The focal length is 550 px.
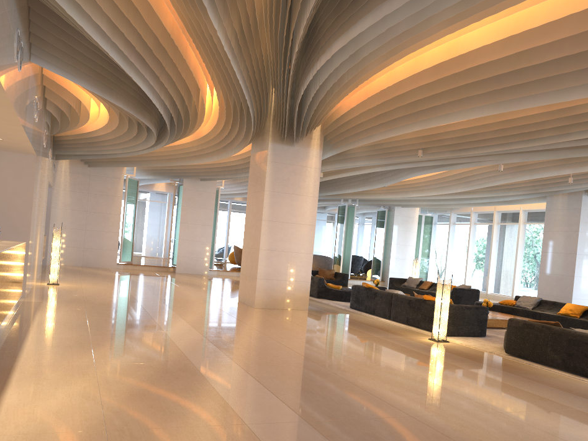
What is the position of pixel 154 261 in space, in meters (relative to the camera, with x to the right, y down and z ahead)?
(-5.93, 1.76, 23.45)

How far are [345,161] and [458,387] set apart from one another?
8.63m

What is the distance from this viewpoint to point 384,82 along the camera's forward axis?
28.3 feet

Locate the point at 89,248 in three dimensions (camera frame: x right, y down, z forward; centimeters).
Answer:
(-727, 99, 1968)

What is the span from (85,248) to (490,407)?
17.2m

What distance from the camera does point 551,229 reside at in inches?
630

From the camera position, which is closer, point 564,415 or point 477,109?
point 564,415

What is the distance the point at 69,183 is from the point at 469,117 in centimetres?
1531

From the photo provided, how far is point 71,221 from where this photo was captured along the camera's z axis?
767 inches

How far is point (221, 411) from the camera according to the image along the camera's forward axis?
14.3 ft

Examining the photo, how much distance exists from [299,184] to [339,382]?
6840 mm

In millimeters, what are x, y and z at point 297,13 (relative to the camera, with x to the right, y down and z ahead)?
(31, -1981, 5435)

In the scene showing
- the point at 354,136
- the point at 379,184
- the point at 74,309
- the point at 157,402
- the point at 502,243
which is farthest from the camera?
the point at 502,243

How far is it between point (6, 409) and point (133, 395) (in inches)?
38.1

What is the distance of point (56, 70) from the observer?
7989mm

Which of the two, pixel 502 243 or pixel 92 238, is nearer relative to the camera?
pixel 92 238

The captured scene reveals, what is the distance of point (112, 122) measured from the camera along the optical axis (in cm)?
1402

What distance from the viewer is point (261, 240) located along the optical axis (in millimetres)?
11674

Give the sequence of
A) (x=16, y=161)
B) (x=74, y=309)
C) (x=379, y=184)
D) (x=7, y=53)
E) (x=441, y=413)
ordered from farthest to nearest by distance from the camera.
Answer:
(x=379, y=184), (x=16, y=161), (x=74, y=309), (x=7, y=53), (x=441, y=413)

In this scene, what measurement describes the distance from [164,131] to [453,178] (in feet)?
27.3

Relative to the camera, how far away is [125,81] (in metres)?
9.35

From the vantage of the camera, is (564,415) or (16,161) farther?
(16,161)

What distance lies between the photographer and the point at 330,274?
19.5 metres
